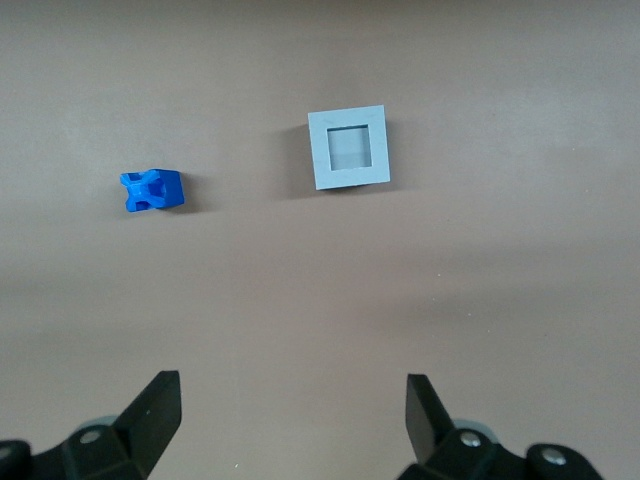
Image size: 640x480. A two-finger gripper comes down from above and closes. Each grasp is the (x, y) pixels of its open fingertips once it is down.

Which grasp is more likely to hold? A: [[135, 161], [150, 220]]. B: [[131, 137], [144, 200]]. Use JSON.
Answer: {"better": "A", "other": "finger_hits_object"}

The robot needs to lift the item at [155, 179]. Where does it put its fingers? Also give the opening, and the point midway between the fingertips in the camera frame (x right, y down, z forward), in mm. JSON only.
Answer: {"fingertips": [[148, 166], [152, 214]], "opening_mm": 59, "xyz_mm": [-214, -61, 471]}

